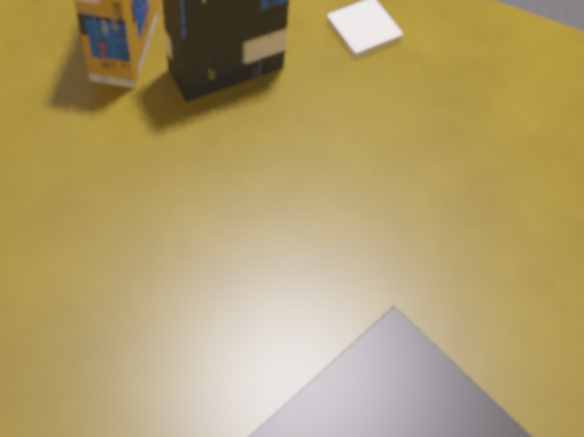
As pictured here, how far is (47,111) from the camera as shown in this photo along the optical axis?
0.693 m

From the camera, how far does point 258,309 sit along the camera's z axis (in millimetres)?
620

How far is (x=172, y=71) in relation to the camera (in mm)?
706

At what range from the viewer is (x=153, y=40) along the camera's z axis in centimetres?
73.6

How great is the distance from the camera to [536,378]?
1.991 feet

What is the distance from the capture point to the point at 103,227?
64.4 cm

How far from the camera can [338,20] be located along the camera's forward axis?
29.45 inches

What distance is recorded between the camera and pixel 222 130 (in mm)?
694

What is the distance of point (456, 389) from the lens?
1.759 ft
